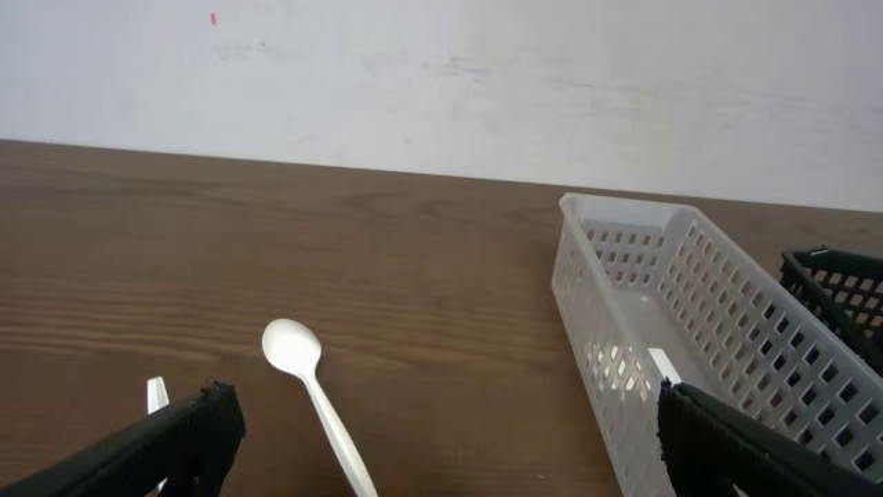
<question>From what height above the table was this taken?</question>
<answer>24.8 cm</answer>
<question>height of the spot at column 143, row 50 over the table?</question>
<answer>12.5 cm</answer>
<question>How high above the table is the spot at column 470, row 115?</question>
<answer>8.8 cm</answer>
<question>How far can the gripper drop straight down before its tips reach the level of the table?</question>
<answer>16.9 cm</answer>
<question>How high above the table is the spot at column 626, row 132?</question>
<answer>8.7 cm</answer>
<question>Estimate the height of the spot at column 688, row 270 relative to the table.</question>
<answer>5.5 cm</answer>
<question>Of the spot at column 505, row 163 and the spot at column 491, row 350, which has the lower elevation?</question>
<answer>the spot at column 491, row 350</answer>
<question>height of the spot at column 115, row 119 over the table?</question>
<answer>4.0 cm</answer>
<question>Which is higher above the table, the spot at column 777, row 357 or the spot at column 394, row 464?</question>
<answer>the spot at column 777, row 357</answer>
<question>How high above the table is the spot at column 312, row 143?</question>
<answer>3.2 cm</answer>
